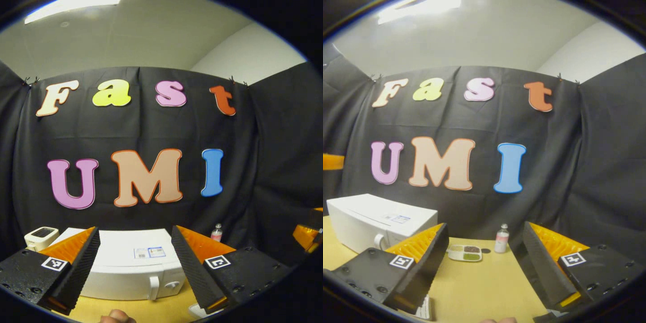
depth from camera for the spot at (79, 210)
603 millimetres.

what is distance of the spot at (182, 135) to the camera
773 millimetres.

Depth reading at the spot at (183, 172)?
751 millimetres.

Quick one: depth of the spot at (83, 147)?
646 millimetres.

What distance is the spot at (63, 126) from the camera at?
627 millimetres.

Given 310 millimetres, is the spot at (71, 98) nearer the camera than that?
No.

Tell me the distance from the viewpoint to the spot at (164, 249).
346 millimetres.

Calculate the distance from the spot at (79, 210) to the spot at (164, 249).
502 millimetres.

